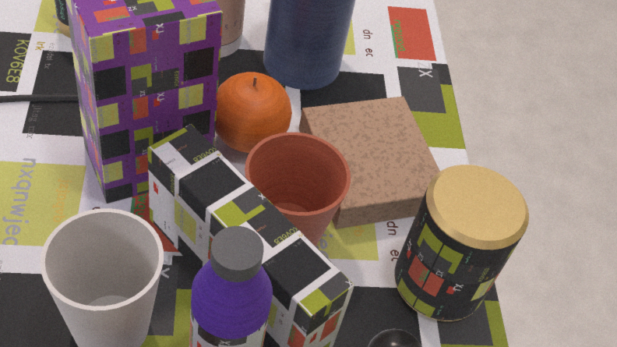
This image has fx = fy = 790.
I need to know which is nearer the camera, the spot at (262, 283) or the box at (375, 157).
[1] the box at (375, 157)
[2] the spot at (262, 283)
2
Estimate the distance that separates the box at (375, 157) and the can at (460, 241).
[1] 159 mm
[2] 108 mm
1
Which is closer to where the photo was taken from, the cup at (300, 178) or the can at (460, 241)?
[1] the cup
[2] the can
2
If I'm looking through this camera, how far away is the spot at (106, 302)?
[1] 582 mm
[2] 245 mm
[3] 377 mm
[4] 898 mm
1
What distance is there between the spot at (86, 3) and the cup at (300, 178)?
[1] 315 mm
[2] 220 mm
2
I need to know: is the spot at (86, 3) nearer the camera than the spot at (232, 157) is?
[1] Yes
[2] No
1
